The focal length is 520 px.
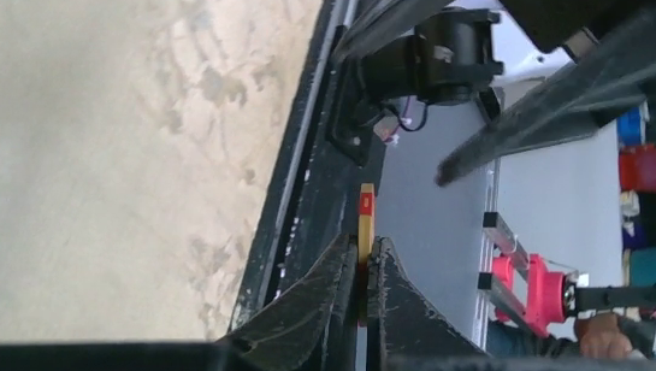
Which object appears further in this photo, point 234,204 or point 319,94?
point 319,94

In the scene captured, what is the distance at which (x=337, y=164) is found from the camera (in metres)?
0.52

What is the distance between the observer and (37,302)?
282 millimetres

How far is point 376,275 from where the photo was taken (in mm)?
110

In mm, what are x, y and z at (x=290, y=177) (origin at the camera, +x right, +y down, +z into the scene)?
(-31, -7, 460)

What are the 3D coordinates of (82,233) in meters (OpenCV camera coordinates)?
(-0.132, 0.025, 0.302)

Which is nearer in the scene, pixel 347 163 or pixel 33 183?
pixel 33 183

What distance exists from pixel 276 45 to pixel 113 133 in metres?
0.18

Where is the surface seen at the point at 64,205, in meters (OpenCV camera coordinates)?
(-0.138, 0.010, 0.294)

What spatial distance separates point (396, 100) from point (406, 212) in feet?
0.48

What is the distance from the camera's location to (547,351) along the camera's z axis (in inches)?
46.03

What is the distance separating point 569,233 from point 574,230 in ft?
0.09

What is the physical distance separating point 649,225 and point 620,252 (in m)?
0.37

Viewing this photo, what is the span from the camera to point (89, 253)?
1.001ft

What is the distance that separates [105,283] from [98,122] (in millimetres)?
92

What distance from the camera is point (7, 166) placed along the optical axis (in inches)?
10.65

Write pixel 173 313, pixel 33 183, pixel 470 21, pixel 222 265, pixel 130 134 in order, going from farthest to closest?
1. pixel 470 21
2. pixel 222 265
3. pixel 173 313
4. pixel 130 134
5. pixel 33 183

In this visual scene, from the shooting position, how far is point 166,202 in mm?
350

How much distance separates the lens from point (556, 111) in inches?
5.31

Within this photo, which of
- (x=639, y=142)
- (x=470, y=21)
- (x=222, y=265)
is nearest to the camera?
(x=222, y=265)

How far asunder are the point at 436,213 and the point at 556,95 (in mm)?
609

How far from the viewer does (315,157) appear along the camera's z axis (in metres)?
0.49

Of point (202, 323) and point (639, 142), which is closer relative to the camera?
point (202, 323)
